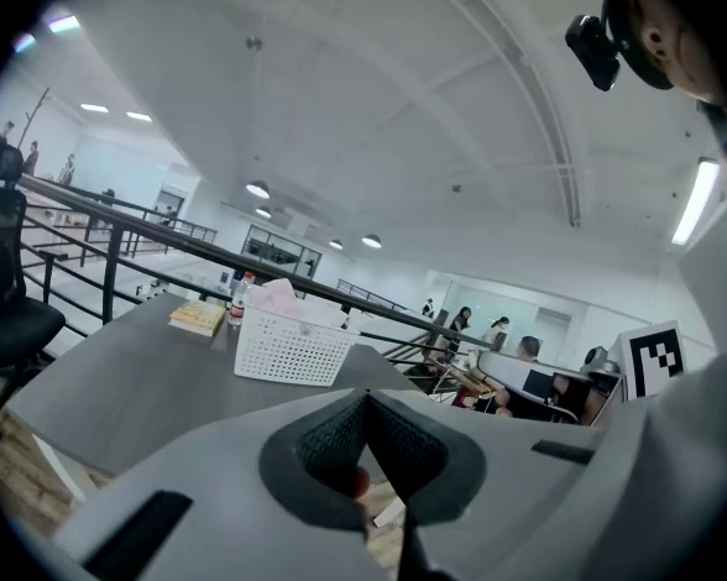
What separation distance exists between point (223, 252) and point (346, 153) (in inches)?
138.63

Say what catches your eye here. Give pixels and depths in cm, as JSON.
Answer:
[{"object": "basket", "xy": [291, 346], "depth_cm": 47.4}]

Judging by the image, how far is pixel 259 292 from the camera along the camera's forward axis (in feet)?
1.95

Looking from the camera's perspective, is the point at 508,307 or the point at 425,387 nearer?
the point at 425,387

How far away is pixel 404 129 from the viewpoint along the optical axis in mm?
2361

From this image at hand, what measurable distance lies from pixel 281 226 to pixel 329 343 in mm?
6592

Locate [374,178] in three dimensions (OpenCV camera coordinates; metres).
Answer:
(0.225, -2.447, 3.746)

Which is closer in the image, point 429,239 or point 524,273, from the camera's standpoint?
point 524,273

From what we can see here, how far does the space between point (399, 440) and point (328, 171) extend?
15.720 feet

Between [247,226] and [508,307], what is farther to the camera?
[247,226]

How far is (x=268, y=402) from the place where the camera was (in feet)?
1.28

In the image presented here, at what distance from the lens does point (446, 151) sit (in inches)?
96.84

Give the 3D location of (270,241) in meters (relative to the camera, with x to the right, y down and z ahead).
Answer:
(-3.138, -1.667, 5.841)

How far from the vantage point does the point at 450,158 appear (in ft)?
8.39

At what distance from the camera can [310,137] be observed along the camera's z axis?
292.7 cm

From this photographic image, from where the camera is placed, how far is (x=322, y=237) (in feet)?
20.39

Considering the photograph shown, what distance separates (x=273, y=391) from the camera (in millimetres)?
439

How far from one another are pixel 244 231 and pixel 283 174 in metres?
2.62
